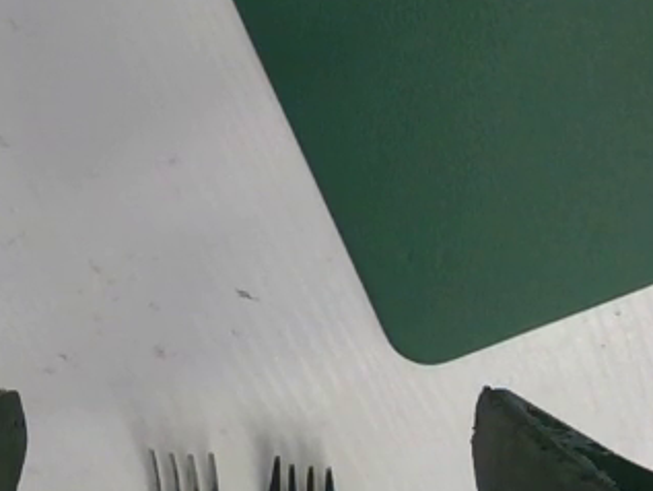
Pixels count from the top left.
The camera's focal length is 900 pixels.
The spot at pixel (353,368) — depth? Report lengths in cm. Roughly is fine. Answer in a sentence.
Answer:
The spot at pixel (353,368) lies at roughly 29 cm from the camera.
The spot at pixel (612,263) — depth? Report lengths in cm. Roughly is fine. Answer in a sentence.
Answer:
The spot at pixel (612,263) lies at roughly 28 cm from the camera.
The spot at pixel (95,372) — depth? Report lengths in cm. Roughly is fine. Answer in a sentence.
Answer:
The spot at pixel (95,372) lies at roughly 29 cm from the camera.
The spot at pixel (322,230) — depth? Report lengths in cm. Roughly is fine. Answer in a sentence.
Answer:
The spot at pixel (322,230) lies at roughly 28 cm from the camera.
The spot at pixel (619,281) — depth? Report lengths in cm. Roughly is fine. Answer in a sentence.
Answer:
The spot at pixel (619,281) lies at roughly 28 cm from the camera.
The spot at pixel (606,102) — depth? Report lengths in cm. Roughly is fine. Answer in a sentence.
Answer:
The spot at pixel (606,102) lies at roughly 26 cm from the camera.
